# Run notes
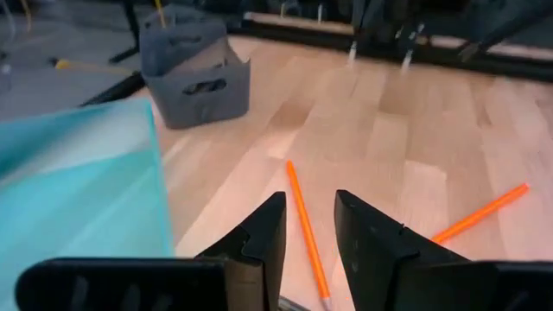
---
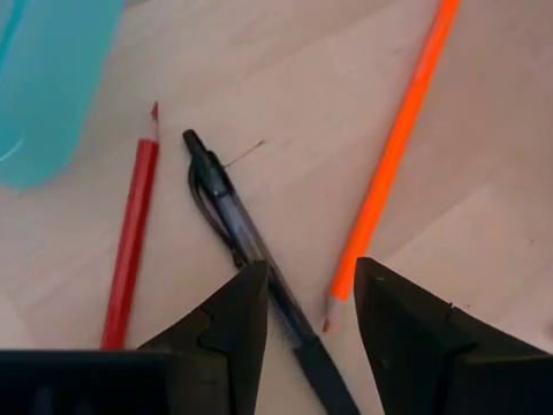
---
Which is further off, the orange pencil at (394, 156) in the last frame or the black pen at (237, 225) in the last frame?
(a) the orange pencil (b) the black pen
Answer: (a)
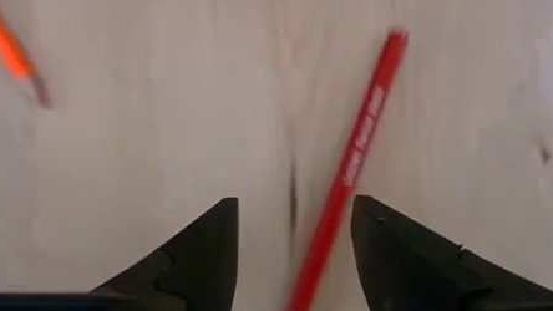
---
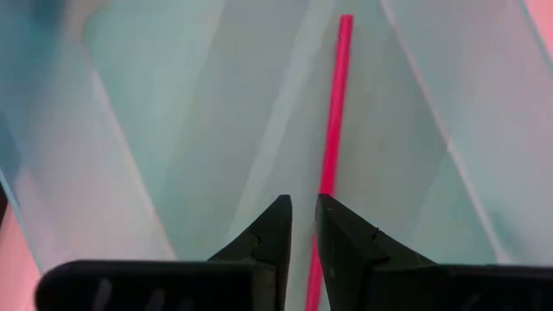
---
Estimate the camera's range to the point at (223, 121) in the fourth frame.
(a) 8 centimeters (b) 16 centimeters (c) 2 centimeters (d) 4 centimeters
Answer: (b)
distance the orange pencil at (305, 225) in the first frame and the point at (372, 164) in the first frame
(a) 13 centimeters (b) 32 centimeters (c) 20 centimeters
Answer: (a)
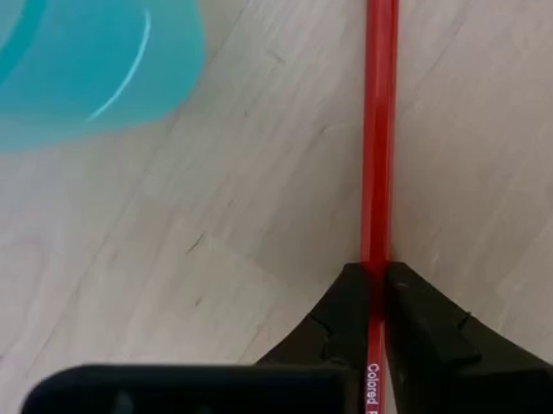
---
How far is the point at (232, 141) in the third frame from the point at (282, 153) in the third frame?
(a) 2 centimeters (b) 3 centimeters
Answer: (a)
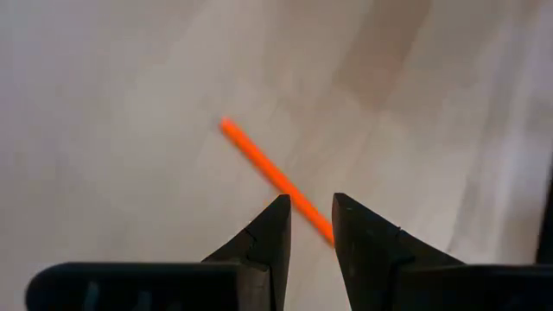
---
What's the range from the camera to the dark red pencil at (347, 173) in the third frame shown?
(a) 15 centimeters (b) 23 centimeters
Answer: (a)
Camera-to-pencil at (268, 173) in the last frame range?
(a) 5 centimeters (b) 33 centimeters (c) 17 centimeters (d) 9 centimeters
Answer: (c)
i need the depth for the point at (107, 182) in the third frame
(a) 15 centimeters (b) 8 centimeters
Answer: (a)
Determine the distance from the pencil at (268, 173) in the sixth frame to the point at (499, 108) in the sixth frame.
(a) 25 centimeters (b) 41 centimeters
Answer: (a)
